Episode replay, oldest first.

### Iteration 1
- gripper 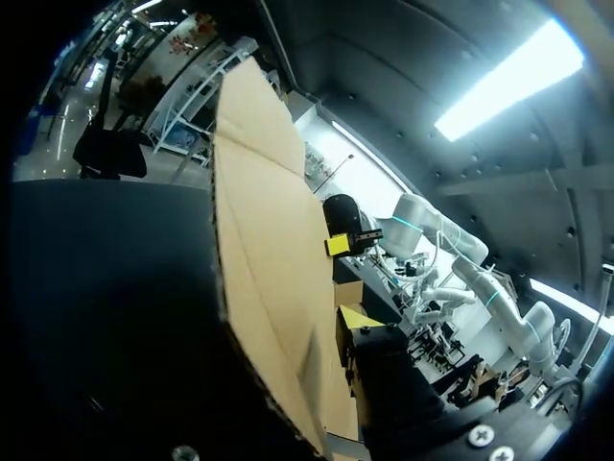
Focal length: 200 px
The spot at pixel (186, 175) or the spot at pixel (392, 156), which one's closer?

the spot at pixel (186, 175)

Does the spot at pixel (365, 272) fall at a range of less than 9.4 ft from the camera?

yes

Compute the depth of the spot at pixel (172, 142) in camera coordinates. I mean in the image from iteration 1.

6.7 ft


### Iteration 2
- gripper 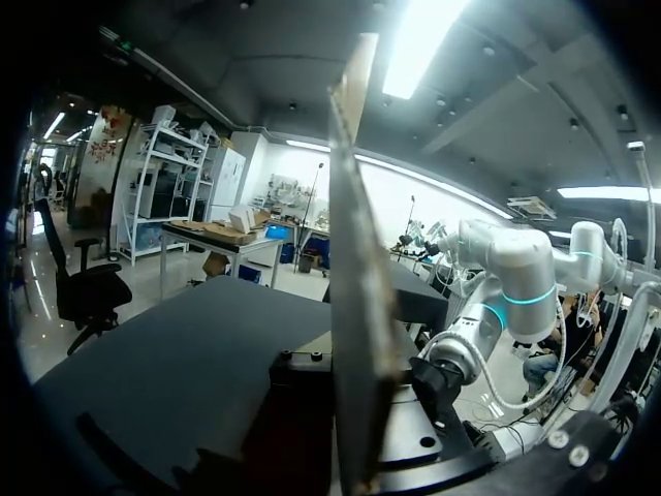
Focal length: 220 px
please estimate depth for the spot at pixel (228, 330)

1.4 ft

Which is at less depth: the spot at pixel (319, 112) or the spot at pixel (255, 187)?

the spot at pixel (319, 112)

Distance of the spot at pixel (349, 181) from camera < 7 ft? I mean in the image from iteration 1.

no

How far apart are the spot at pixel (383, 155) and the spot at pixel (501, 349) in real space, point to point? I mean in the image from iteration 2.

14.1 ft

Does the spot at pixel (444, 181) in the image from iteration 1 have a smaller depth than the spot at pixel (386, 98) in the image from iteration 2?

no

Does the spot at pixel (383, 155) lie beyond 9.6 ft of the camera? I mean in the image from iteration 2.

yes

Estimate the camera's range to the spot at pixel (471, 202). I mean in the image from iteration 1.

11.6 ft

